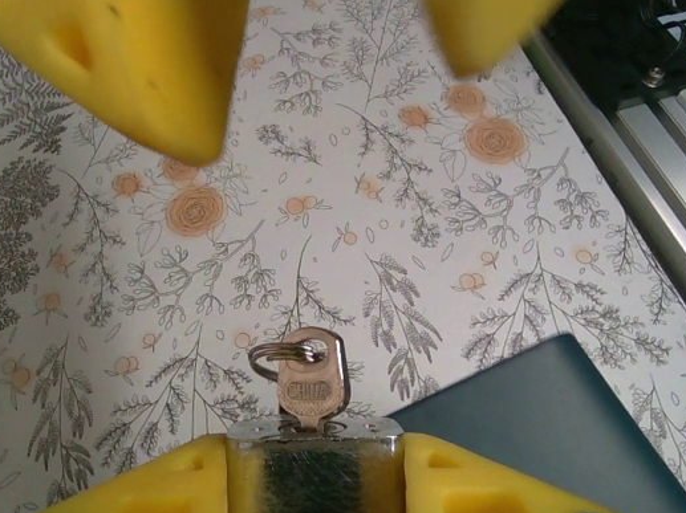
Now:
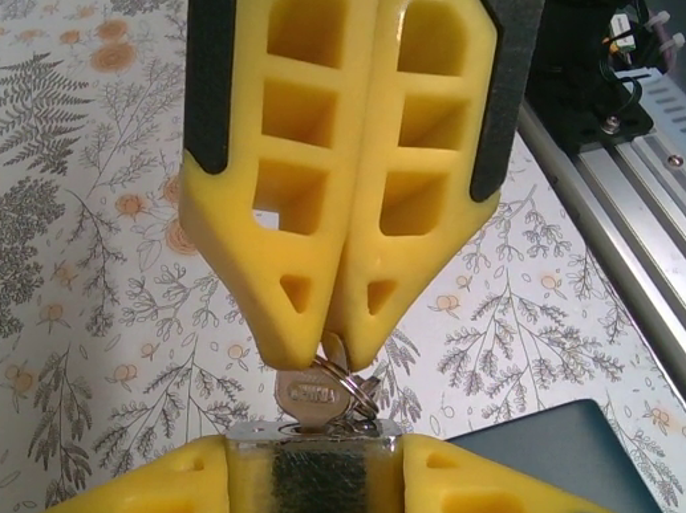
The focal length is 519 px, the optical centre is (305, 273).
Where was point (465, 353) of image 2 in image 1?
[491, 337]
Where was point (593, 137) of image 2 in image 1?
[634, 91]
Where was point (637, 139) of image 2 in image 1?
[684, 92]
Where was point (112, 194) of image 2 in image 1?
[108, 172]
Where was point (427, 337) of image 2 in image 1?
[450, 320]
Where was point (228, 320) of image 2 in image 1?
[234, 305]
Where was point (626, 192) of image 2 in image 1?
[671, 152]
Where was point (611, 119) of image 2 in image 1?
[654, 71]
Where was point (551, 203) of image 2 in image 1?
[586, 168]
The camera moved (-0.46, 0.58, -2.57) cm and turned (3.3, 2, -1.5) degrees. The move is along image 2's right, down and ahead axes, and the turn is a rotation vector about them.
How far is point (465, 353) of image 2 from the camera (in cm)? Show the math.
Same point in image 1: (491, 337)
Lens distortion: small
With the camera's turn undone = (491, 337) rotated by (-3.3, -2, 1.5) degrees = (470, 371)
Shift in y = 371 - 353 = 18 px
Pixels from centre = 371 - 273 = 98 px
Depth = (focal length * move down - pixels from centre * move ahead) / shift = (519 * 0.58 - 98 * (-2.57)) / 18 = (301.02 - (-251.86)) / 18 = 552.88 / 18 = 30.7 cm
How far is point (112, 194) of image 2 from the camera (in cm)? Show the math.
Same point in image 1: (108, 172)
Lens distortion: small
With the camera's turn undone = (108, 172) rotated by (-3.3, -2, 1.5) degrees = (91, 196)
Shift in x = 91 - 112 = -21 px
Pixels from centre = 91 - 305 = -214 px
Depth = (focal length * move right - pixels from centre * move ahead) / shift = (519 * (-0.46) - (-214) * (-2.57)) / (-21) = (-238.74 - 549.98) / (-21) = -788.72 / (-21) = 37.6 cm
